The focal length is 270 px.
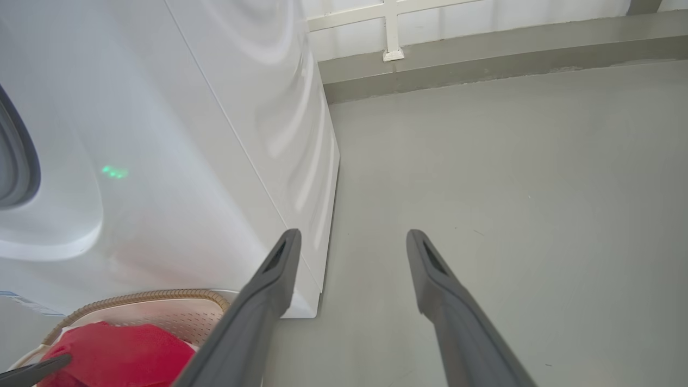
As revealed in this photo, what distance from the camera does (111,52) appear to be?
133 mm

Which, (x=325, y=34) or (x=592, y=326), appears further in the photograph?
(x=325, y=34)

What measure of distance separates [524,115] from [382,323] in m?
0.66

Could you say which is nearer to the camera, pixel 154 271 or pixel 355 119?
pixel 154 271

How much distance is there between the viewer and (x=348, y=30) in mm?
923

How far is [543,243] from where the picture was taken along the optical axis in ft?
1.42

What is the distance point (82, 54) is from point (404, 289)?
43.8cm

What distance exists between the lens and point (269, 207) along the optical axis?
0.923ft

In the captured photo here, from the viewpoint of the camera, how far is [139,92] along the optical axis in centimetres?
14.7

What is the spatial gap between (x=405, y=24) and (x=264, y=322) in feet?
3.73

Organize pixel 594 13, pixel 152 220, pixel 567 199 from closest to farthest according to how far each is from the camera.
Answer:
pixel 152 220 → pixel 567 199 → pixel 594 13

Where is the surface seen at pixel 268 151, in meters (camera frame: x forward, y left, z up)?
(0.284, 0.081, 0.044)

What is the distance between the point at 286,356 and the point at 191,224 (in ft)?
0.87

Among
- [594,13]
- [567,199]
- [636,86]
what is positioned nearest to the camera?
[567,199]

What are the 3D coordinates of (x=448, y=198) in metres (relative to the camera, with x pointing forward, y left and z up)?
(0.547, -0.213, -0.010)

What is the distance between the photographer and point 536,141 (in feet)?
2.02

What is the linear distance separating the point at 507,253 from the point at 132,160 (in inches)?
19.74

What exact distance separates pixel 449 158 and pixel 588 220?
0.28 meters

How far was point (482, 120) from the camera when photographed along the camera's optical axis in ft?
2.37

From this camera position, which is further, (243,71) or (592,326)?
(592,326)

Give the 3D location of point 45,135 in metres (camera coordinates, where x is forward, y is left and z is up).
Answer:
(0.198, 0.233, 0.046)

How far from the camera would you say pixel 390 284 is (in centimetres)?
43.6

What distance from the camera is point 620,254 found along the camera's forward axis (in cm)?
39.1
